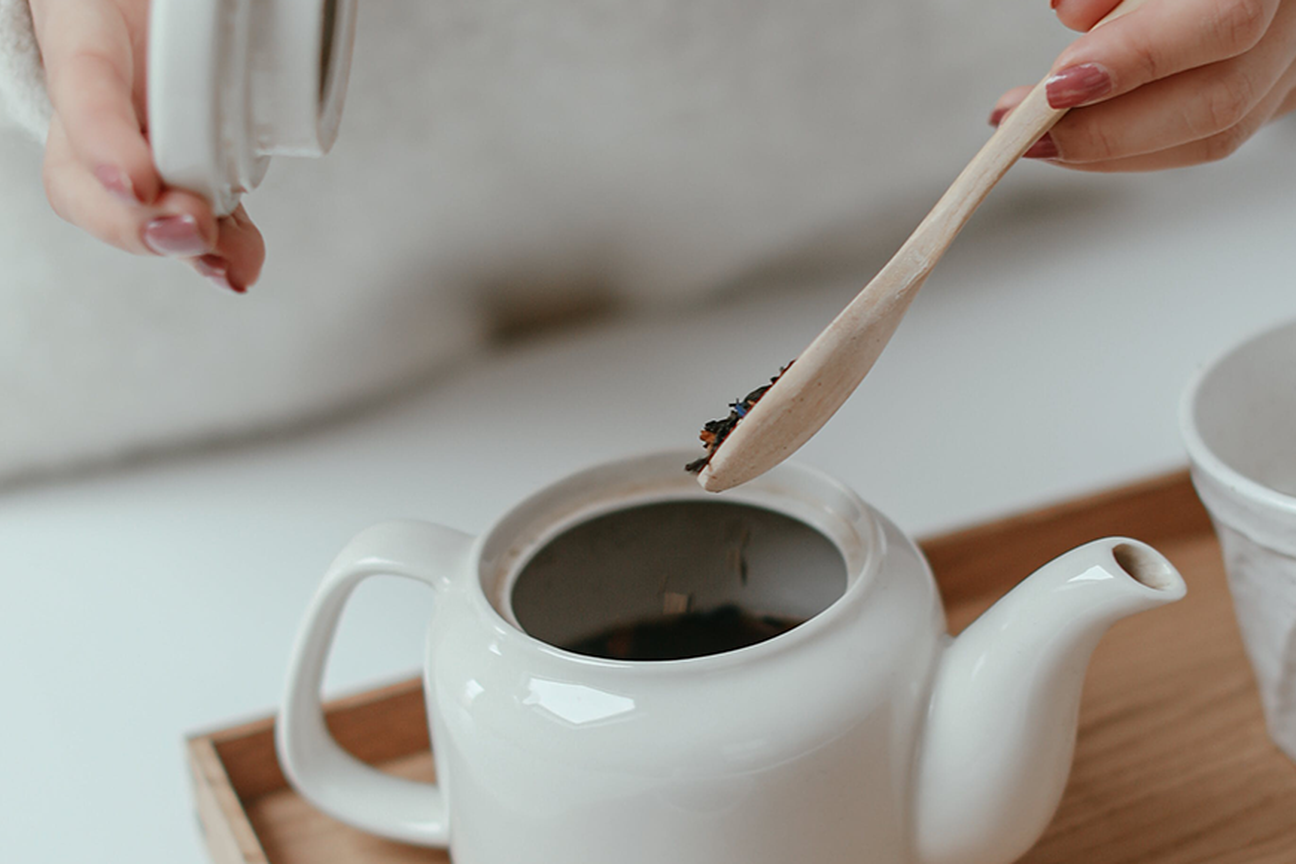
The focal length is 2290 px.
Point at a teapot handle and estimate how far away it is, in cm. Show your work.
Position in the image: (306, 690)
Opposite edges: (349, 823), (382, 523)
Size in the image = √((382 − 349)² + (823 − 523)²) = 302 px
Physical size ≈ 5.7 cm
Distance = focal length × physical size ÷ size in the image = 2290 × 5.7 ÷ 302 = 43.2 cm
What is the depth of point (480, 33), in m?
0.609
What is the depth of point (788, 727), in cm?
36.8
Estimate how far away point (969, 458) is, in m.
0.597
